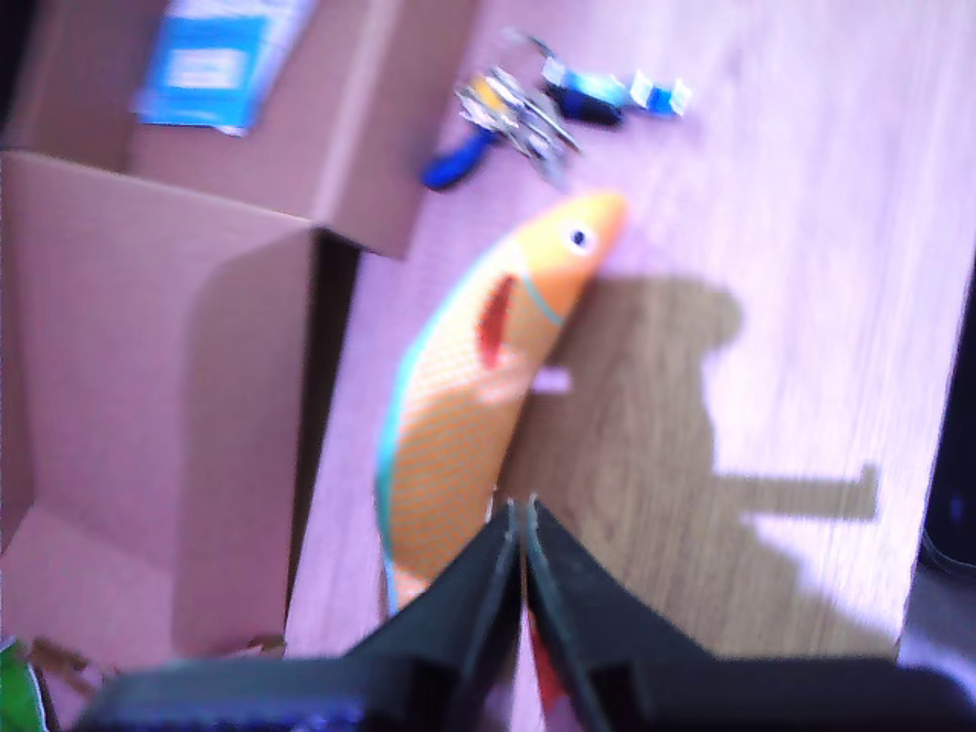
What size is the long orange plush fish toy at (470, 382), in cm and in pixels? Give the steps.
Real span ≈ 15.8 cm
Endpoints: (385, 564), (551, 209)
Apparent span = √((551 - 385)² + (564 - 209)²) = 392 px
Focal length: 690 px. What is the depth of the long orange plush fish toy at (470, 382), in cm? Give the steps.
Depth = focal length × real span / apparent span = 690 × 15.8 / 392 = 27.8 cm
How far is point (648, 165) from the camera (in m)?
0.296
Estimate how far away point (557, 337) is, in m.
0.305
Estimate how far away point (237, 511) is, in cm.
28.4
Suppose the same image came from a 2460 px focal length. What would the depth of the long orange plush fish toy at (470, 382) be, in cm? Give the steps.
Depth = focal length × real span / apparent span = 2460 × 15.8 / 392 = 99.2 cm
